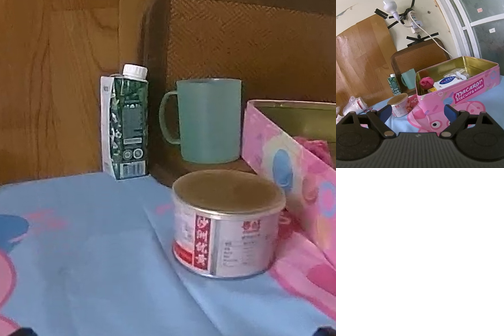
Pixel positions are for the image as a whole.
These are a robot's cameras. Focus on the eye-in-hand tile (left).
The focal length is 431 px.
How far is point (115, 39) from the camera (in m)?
0.498
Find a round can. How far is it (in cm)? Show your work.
Location: (227, 225)
Opposite edges: (173, 223), (278, 223)
Apparent span = 278 − 173 = 105 px
Real span ≈ 7.7 cm
Depth = focal length × real span / apparent span = 431 × 7.7 / 105 = 31.6 cm
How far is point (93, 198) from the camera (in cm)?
43.4
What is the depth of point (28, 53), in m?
0.460
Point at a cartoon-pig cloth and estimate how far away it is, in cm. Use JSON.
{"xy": [111, 297], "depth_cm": 29.1}
